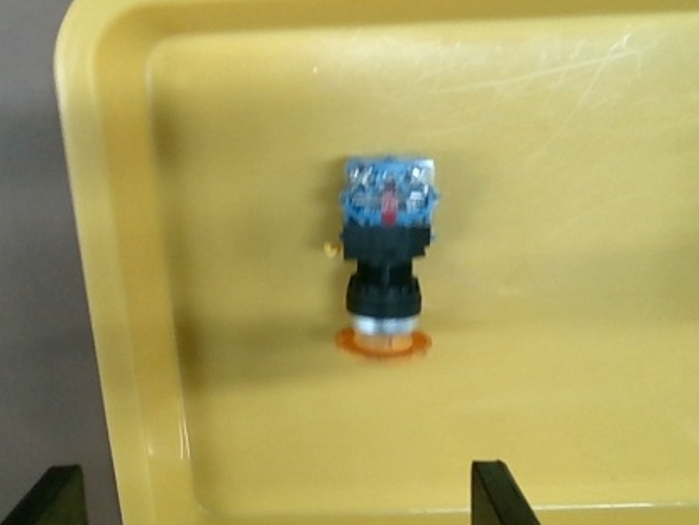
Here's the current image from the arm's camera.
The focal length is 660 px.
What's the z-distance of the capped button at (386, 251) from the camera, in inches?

approx. 9.4 inches

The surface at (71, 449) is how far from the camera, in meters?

approx. 0.294 meters

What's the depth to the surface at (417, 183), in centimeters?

approx. 23.4 centimeters

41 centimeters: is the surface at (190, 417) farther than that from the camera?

no

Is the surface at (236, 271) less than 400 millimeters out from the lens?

yes

